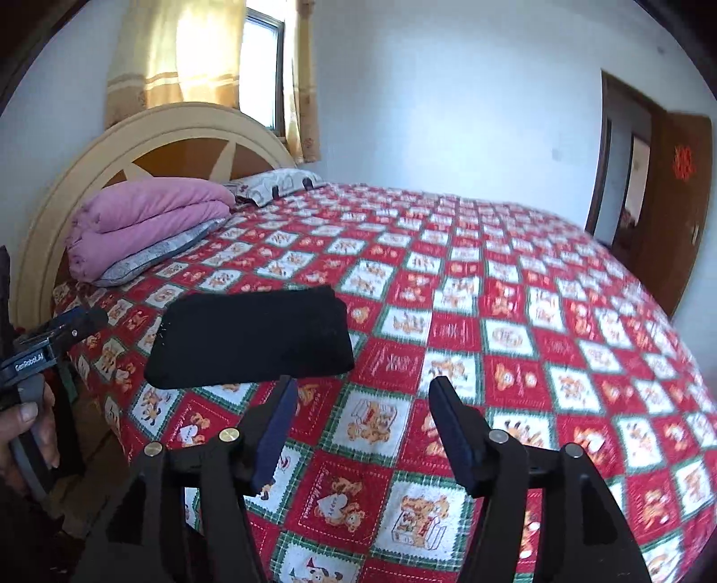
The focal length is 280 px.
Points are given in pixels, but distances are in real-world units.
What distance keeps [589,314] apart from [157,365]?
786 mm

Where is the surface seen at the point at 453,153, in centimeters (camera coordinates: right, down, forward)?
(76.2, -128.9, 193.1)

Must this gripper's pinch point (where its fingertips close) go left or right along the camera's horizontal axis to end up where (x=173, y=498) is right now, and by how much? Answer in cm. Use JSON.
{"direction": "left", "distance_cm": 5.4}

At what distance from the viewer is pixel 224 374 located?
0.304 metres

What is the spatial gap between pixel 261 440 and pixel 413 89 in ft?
8.220

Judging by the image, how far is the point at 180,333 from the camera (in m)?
0.330

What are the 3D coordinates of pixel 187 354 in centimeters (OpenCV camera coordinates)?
(-22.9, 6.0, 30.8)

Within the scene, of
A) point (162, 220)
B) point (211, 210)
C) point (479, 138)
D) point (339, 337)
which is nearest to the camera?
point (339, 337)

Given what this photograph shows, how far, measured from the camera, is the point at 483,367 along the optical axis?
0.341 metres

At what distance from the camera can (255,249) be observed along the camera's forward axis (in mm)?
662

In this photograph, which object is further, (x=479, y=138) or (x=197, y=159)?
(x=479, y=138)

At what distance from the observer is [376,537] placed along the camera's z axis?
183 millimetres

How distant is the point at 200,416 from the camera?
0.274 meters

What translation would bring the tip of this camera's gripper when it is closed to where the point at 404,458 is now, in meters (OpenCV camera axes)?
(0.042, 0.113, 0.118)

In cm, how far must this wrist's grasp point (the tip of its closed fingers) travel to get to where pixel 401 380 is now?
21.5

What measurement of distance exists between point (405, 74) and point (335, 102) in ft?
2.197

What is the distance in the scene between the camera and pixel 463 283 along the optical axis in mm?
547

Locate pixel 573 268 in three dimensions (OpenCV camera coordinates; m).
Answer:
(0.623, -0.120, 0.627)

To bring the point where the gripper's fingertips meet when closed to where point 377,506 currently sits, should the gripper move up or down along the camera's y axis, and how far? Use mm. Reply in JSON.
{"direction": "down", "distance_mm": 146}

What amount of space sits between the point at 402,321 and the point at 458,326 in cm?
9.2

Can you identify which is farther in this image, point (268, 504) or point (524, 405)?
point (524, 405)

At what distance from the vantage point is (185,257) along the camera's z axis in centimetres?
63.3

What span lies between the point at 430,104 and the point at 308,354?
7.591 ft

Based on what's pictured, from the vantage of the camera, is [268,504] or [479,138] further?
[479,138]

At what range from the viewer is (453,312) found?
460mm

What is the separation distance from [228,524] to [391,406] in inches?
10.68

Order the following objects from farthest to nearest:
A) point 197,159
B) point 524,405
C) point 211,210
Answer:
1. point 197,159
2. point 211,210
3. point 524,405
